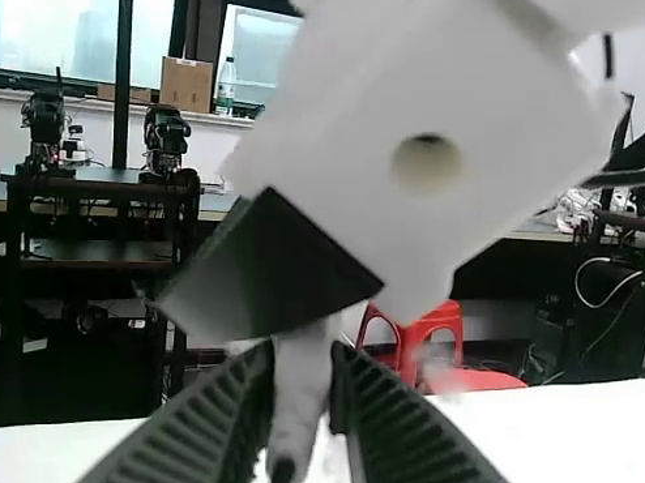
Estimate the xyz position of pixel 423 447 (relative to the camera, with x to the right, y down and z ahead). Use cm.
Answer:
(1.6, 3.2, 9.5)

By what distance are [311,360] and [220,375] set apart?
18 millimetres

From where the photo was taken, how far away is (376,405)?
104 mm

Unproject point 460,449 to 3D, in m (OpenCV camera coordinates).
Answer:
(0.021, 0.032, 0.094)

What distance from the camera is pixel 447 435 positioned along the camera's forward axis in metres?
0.097

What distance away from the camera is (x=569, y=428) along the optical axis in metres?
0.553

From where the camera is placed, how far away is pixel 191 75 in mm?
1997

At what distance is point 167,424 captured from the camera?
0.097 metres

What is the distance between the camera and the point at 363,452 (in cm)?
9.6

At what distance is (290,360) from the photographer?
0.382ft

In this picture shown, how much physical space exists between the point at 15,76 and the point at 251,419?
7.492 feet

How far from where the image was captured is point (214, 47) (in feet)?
7.220

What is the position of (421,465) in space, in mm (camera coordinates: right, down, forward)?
(15, 34, 92)

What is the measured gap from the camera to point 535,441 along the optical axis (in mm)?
519
